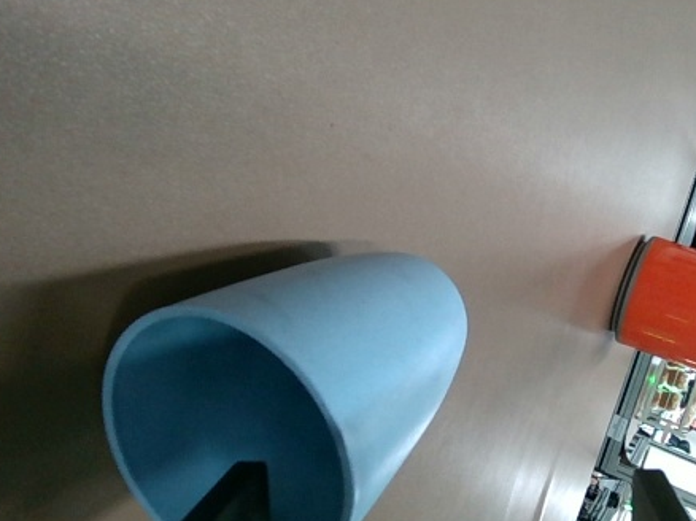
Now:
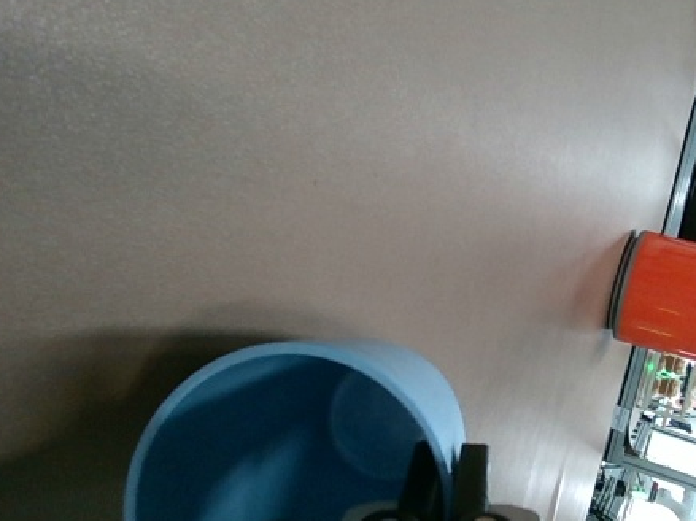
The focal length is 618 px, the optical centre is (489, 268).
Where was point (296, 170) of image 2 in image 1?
[315, 110]
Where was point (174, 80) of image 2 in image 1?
[209, 3]
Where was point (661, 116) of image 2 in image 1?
[680, 124]
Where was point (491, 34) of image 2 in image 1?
[513, 11]
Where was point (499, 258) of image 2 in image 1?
[505, 235]
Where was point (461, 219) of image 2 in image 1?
[470, 189]
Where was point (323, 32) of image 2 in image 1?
out of view
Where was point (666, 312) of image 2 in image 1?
[670, 317]
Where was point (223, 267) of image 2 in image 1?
[239, 190]
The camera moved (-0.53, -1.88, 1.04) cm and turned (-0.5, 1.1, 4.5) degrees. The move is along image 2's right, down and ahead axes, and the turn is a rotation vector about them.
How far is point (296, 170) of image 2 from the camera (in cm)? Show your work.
Match in image 1: (315, 110)
Lens distortion: small
Without the rotation = (315, 110) rotated by (0.5, -1.1, -4.5) degrees = (290, 118)
Shift in y = 118 − 170 = -52 px
Pixels from centre = 118 − 268 = -150 px
Depth = (focal length × move down − pixels from centre × move ahead) ÷ shift = (618 × (-1.88) − (-150) × 1.04) ÷ (-52) = (-1161.84 − (-156)) ÷ (-52) = -1005.84 ÷ (-52) = 19.3 cm
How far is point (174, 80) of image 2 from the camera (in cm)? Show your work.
Match in image 1: (209, 3)
Lens distortion: small
Without the rotation = (209, 3) rotated by (0.5, -1.1, -4.5) degrees = (173, 18)
Shift in y = 18 − 80 = -62 px
Pixels from centre = 18 − 268 = -250 px
Depth = (focal length × move down − pixels from centre × move ahead) ÷ shift = (618 × (-1.88) − (-250) × 1.04) ÷ (-62) = (-1161.84 − (-260)) ÷ (-62) = -901.84 ÷ (-62) = 14.5 cm
